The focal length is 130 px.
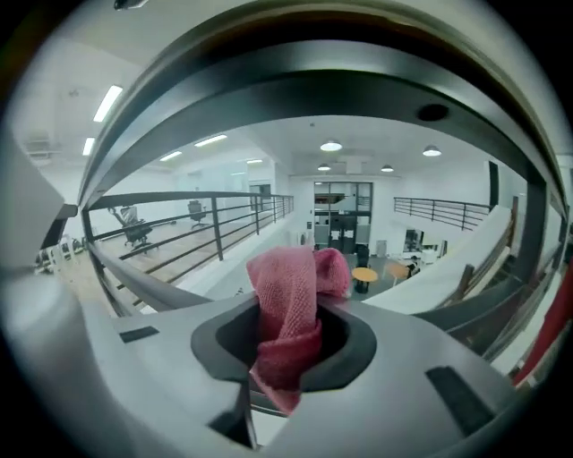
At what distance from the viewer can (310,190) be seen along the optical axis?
7.70 metres

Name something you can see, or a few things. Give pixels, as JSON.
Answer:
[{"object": "handrail", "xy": [358, 80]}, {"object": "cloth", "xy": [288, 309]}]

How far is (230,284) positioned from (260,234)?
1566 mm

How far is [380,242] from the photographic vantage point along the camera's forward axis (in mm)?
7323

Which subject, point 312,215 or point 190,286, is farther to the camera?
point 312,215

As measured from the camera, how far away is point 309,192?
7724mm

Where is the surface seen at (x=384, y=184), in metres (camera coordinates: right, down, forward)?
(5.765, -2.400, 6.730)

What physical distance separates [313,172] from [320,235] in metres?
3.89

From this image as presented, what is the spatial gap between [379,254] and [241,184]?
28.517 ft

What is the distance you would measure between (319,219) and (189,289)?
306.58 inches

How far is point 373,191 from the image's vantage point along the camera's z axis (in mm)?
7013

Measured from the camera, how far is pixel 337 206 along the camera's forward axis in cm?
785.6

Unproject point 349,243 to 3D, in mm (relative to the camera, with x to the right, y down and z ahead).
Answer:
(4030, 1159, 8085)

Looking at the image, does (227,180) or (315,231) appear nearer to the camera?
(227,180)

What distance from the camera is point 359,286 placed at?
484.0cm

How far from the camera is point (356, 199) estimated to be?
296.39 inches

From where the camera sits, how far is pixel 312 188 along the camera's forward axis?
763.7 cm

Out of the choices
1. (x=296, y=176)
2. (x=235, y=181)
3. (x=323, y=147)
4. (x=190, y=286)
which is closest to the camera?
(x=190, y=286)
